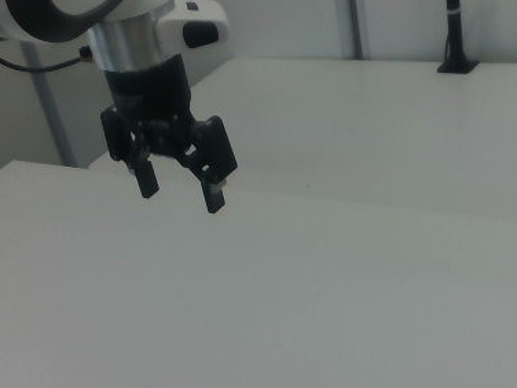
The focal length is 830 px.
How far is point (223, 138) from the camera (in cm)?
81.2
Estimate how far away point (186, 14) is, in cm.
75.6
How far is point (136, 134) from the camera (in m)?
0.836
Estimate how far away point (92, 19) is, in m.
0.682
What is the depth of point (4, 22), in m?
0.659
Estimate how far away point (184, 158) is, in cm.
82.1
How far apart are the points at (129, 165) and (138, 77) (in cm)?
13.4
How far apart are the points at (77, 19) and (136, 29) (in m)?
0.082
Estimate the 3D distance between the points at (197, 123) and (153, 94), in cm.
5.2
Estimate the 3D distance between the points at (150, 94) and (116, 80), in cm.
3.4
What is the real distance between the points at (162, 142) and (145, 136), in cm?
2.4
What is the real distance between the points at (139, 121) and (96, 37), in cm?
8.9
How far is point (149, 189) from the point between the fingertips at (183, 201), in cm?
4.5
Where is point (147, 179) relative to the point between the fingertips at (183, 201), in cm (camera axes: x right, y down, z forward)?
-4.0, -2.4, 1.2
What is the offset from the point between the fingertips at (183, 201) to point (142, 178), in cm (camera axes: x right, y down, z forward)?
-4.5, -2.5, 0.4
